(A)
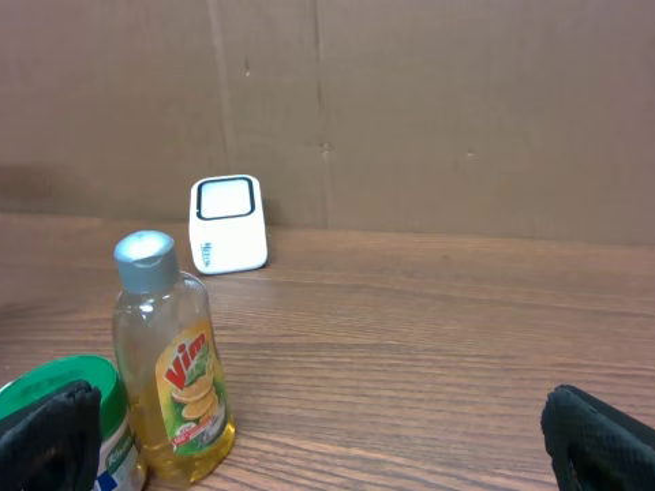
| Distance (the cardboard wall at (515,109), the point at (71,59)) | 0.627 meters. |
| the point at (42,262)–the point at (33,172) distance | 0.249 meters. |
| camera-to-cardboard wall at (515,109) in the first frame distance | 0.529 meters. |
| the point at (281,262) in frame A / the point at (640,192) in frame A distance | 0.452 meters. |
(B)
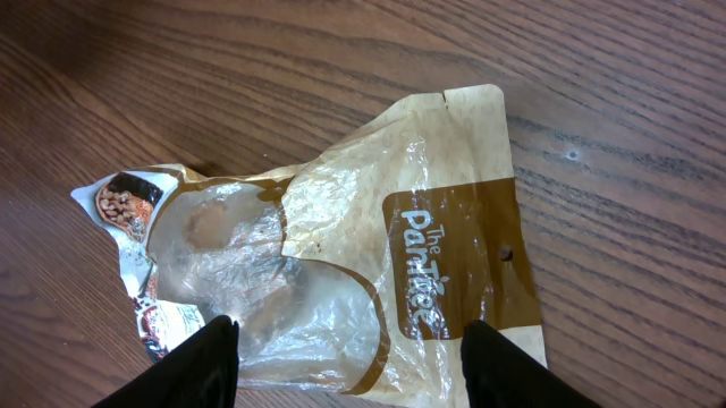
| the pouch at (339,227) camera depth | 0.161 meters. |
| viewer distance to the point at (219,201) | 0.182 meters. |
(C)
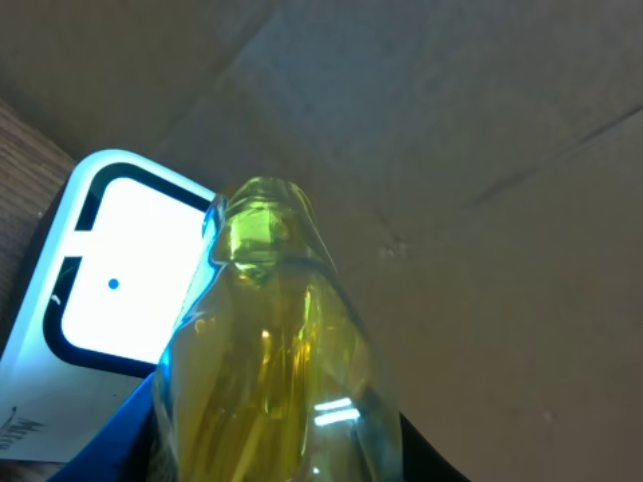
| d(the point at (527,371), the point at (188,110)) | 0.281 meters. |
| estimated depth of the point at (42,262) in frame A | 0.604 meters. |
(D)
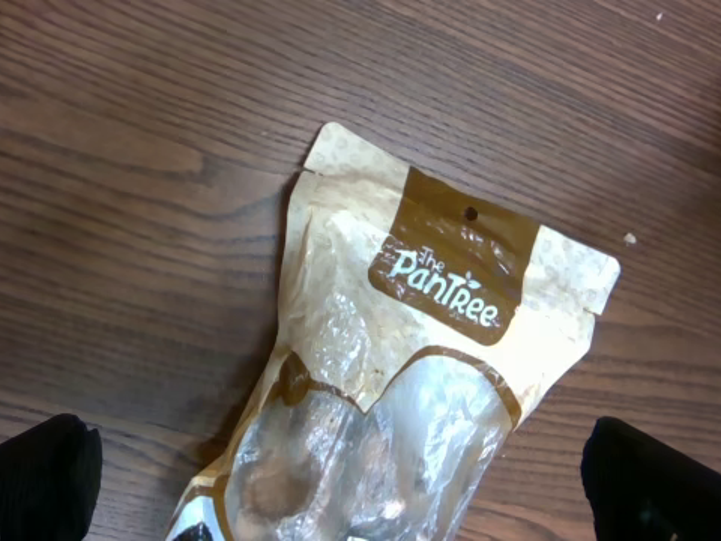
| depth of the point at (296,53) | 0.211 meters. |
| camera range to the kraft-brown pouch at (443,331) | 0.216 meters. |
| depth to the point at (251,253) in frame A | 0.537 meters. |
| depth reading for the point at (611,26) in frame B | 0.154 meters. |
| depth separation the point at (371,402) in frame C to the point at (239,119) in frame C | 0.160 meters. |
